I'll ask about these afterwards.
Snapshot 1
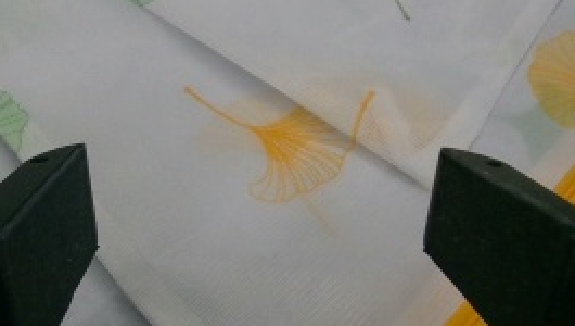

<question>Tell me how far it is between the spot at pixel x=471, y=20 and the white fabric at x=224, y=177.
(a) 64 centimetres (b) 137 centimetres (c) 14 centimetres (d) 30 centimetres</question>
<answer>(c) 14 centimetres</answer>
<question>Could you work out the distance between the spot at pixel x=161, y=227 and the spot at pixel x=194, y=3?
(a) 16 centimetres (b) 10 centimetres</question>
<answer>(b) 10 centimetres</answer>
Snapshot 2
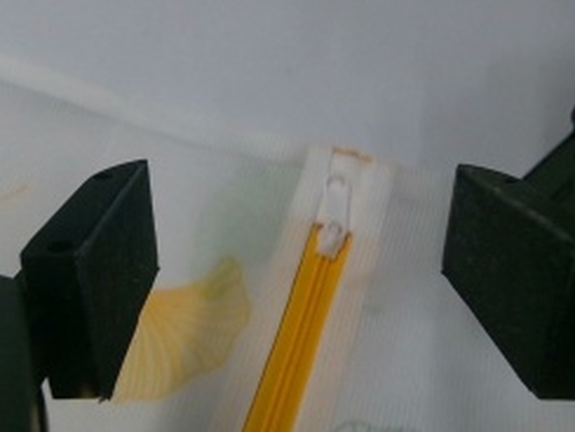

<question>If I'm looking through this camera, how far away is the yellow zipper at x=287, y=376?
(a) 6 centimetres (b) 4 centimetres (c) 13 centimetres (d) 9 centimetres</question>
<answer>(c) 13 centimetres</answer>
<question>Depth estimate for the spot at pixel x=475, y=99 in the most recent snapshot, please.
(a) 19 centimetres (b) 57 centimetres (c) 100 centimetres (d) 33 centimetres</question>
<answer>(a) 19 centimetres</answer>
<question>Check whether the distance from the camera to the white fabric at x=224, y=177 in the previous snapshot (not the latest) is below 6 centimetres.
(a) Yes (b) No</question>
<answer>(b) No</answer>
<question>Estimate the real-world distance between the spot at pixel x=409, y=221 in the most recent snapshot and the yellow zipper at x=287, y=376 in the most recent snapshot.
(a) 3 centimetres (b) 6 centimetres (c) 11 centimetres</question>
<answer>(b) 6 centimetres</answer>
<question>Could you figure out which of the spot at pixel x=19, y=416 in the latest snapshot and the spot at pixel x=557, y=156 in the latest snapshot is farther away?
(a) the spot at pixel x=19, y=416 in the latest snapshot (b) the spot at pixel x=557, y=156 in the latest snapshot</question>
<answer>(b) the spot at pixel x=557, y=156 in the latest snapshot</answer>
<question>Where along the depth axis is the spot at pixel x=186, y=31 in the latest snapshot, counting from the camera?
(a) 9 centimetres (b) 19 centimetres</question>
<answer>(b) 19 centimetres</answer>
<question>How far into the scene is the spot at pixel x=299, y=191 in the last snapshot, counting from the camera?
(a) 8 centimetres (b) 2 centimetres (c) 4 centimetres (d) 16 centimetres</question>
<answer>(d) 16 centimetres</answer>
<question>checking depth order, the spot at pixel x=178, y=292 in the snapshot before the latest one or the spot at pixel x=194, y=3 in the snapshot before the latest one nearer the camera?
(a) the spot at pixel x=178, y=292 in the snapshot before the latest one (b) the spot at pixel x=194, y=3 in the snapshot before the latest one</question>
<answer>(a) the spot at pixel x=178, y=292 in the snapshot before the latest one</answer>
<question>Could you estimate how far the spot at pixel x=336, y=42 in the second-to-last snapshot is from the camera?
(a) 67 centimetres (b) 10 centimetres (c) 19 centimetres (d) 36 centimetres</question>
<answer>(c) 19 centimetres</answer>
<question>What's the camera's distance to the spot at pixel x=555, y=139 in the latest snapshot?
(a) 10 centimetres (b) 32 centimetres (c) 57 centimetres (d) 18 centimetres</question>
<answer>(d) 18 centimetres</answer>
